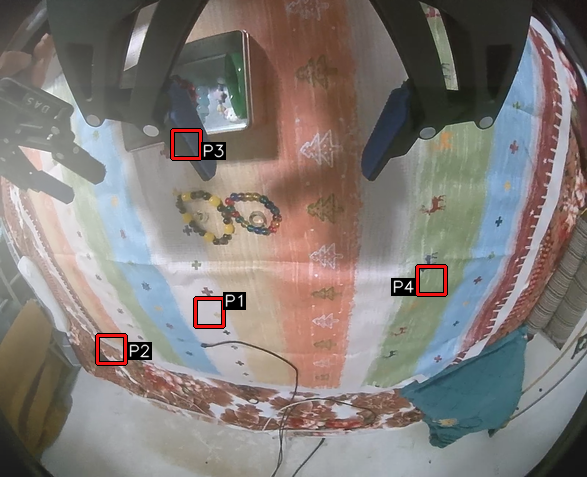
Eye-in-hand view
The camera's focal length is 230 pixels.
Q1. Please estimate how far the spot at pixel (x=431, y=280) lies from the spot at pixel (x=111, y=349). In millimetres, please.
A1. 1091

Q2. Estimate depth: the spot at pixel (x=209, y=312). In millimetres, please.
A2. 380

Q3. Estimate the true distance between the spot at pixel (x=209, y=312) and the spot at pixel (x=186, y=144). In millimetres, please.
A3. 367

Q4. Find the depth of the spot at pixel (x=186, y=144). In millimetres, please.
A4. 78

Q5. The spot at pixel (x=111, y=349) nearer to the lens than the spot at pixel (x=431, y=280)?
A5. no

